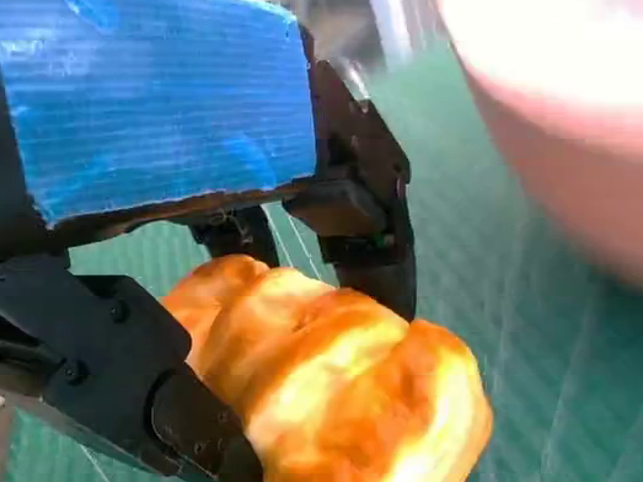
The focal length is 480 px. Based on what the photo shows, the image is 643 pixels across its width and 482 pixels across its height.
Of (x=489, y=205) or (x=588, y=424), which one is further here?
(x=489, y=205)

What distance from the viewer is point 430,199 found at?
0.27 metres

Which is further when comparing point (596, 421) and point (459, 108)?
point (459, 108)

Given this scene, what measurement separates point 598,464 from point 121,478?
18.0 cm

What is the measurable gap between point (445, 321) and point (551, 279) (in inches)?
1.89

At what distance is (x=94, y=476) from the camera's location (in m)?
0.20

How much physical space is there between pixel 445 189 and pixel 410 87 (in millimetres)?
137

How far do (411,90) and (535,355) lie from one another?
0.25 metres

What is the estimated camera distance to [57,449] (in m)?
0.22

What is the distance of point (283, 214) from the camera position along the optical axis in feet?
1.00

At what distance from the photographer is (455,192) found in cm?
26.7

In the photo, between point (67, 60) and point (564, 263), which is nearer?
point (67, 60)

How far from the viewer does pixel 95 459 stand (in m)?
0.21

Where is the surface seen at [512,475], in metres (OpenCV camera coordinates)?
(0.062, 0.076, 0.154)

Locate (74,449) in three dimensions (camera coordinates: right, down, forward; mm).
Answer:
(-114, 97, 215)

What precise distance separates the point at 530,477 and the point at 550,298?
0.08m

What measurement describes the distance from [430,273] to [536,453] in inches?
3.65

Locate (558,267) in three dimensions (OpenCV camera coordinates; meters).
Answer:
(0.102, 0.011, 0.209)

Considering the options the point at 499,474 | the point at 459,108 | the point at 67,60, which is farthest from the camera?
the point at 459,108

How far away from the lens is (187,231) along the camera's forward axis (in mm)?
324

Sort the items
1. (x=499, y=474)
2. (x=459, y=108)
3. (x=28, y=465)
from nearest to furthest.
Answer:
(x=499, y=474)
(x=28, y=465)
(x=459, y=108)

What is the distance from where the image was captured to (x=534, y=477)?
0.15 meters

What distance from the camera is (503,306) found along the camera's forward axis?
20.3 cm
